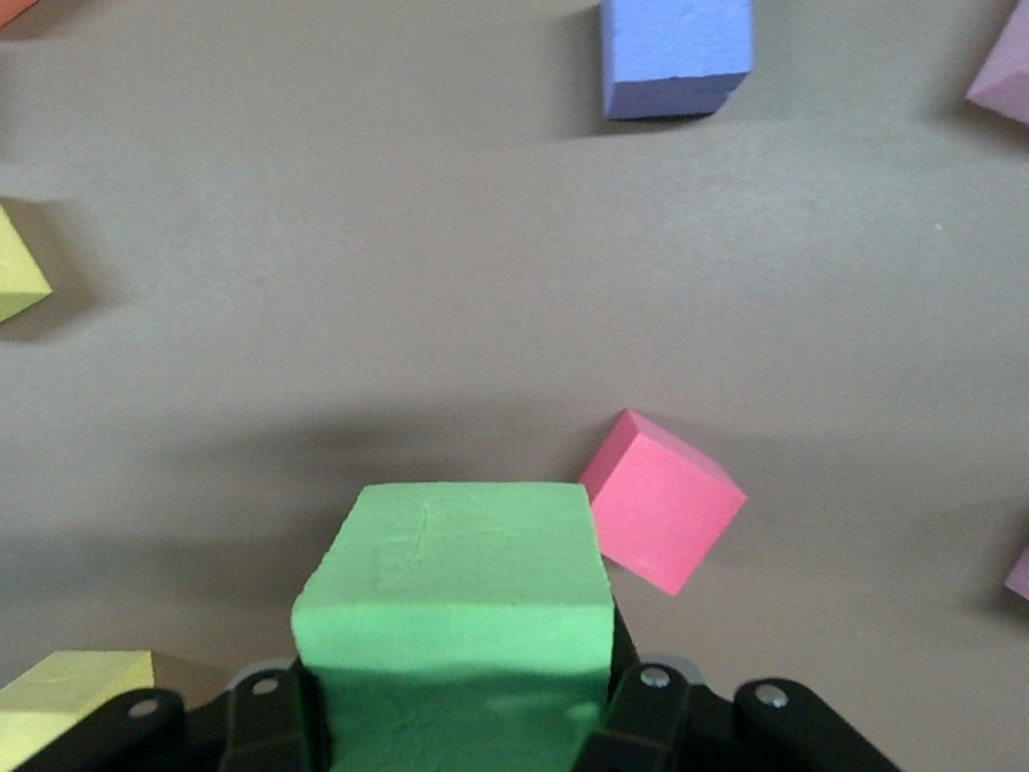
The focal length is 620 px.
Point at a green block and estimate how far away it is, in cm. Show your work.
Pixel: (455, 611)
Edges: (293, 627), (611, 627)
Size in the image = 611 - 293 = 318 px
Actual size ~ 5.9 cm
Distance from the camera = focal length * actual size / size in the image = 620 * 5.9 / 318 = 11.5 cm
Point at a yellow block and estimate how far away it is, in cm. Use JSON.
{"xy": [69, 684], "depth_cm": 35.7}
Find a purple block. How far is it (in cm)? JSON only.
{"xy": [677, 55], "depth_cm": 26.1}
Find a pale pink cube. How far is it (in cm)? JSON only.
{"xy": [663, 499], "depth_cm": 28.9}
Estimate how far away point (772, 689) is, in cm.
10.6
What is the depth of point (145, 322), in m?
0.36
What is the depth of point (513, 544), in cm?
13.5
